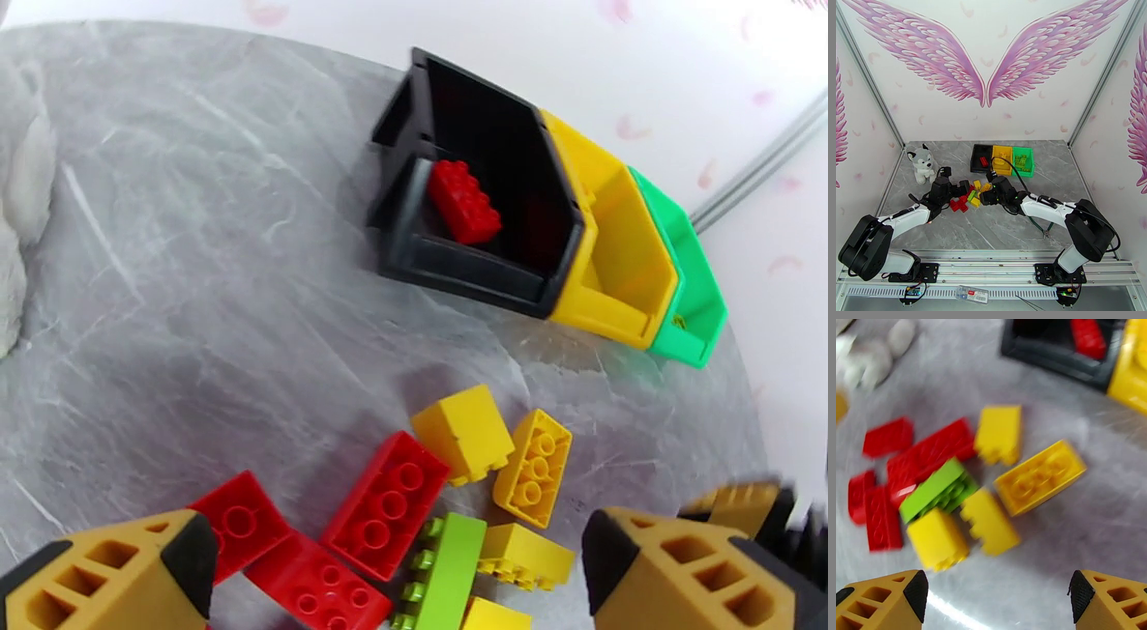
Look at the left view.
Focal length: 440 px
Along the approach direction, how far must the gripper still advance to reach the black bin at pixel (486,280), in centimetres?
17.8 centimetres
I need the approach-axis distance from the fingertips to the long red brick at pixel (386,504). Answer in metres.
0.068 metres
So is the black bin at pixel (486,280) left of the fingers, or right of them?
right
